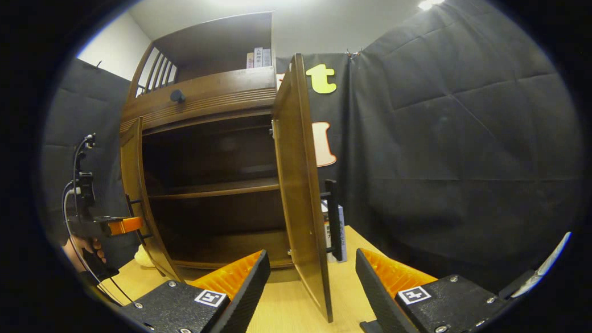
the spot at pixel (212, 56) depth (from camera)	28.9 inches
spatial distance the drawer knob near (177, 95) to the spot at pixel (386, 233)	43.7 inches
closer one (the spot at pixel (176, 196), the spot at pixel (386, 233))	the spot at pixel (176, 196)
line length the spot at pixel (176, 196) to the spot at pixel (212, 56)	32.9 inches
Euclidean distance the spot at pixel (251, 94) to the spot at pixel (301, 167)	13.7 inches
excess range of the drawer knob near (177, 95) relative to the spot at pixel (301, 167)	6.8 inches
